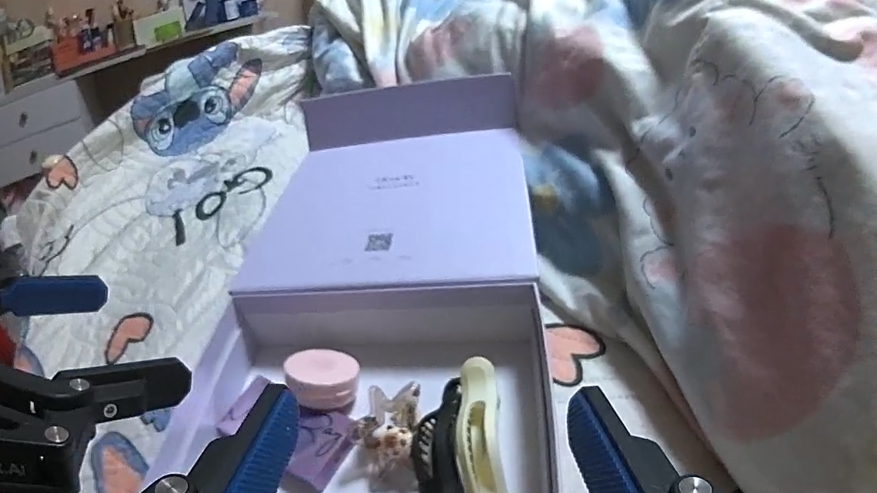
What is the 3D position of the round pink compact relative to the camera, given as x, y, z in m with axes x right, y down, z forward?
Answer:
(-0.072, 0.072, 0.288)
